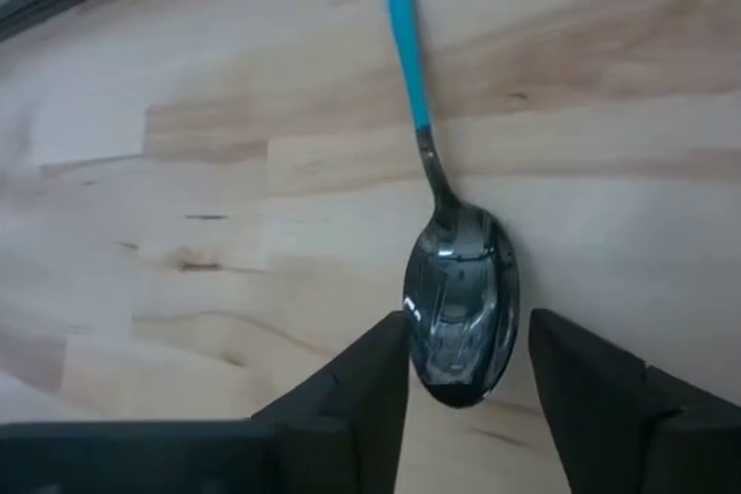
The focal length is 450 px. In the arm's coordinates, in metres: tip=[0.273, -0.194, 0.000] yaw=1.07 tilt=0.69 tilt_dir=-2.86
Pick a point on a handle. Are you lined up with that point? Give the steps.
Handle: pixel (409, 43)
Where the gripper would land, going straight down: (471, 326)
Offset right in the image ~ -0.023 m
Offset up in the image ~ 0.084 m
Image right, in the arm's axes = (cos(yaw), sin(yaw)) = (cos(1.07), sin(1.07)) = (0.480, 0.877)
Image up, in the arm's axes = (-sin(yaw), cos(yaw)) = (-0.877, 0.480)
Move = offset right * image right + offset up * image up = -0.023 * (0.480, 0.877) + 0.084 * (-0.877, 0.480) = (-0.085, 0.020) m
New position = tip + move = (0.273, -0.194) + (-0.085, 0.020) = (0.188, -0.174) m
Distance to move = sqrt((-0.085)**2 + 0.020**2) = 0.087 m
Lined up (within 0.02 m)? 0.087 >= 0.02, so no
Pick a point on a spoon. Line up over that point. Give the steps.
Spoon: pixel (461, 272)
Where the gripper would land, going straight down: (471, 326)
Offset right in the image ~ -0.002 m
Offset up in the image ~ 0.012 m
Image right, in the arm's axes = (cos(yaw), sin(yaw)) = (cos(1.07), sin(1.07)) = (0.480, 0.877)
Image up, in the arm's axes = (-sin(yaw), cos(yaw)) = (-0.877, 0.480)
Move = offset right * image right + offset up * image up = -0.002 * (0.480, 0.877) + 0.012 * (-0.877, 0.480) = (-0.011, 0.004) m
New position = tip + move = (0.273, -0.194) + (-0.011, 0.004) = (0.262, -0.190) m
Distance to move = sqrt((-0.011)**2 + 0.004**2) = 0.012 m
Lined up before the move (within 0.02 m)? 0.012 < 0.02, so yes
